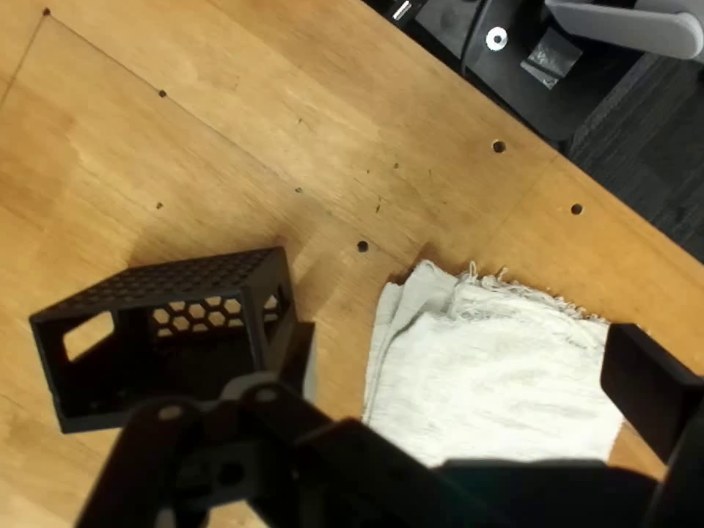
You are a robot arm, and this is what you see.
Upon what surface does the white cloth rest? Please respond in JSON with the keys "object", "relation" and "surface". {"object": "white cloth", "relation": "on", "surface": "wooden tabletop"}
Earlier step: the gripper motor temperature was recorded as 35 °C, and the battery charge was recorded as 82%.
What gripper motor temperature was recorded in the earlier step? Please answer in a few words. 35 °C
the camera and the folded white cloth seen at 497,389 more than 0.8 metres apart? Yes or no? no
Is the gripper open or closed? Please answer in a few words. The gripper is open.
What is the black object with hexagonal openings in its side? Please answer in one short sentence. It is a black, open-fronted, box-shaped holder.
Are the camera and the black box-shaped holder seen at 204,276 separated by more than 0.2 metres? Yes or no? yes
